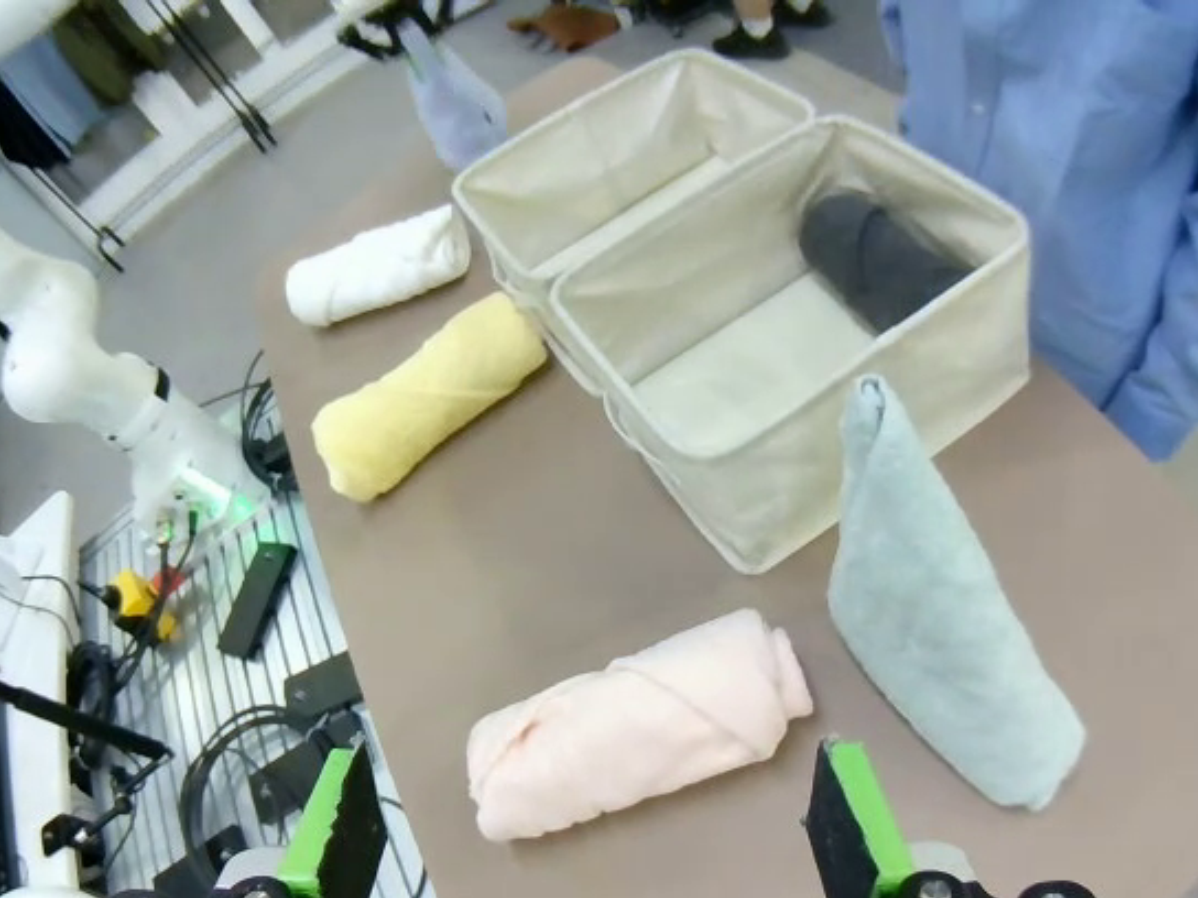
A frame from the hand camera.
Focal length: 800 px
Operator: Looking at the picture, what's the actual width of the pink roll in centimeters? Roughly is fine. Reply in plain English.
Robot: The pink roll: about 8 centimetres.
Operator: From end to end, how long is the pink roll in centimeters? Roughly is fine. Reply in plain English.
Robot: Maybe 21 centimetres.
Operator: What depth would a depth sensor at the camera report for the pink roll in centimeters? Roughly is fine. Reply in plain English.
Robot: Depth: 44 centimetres.
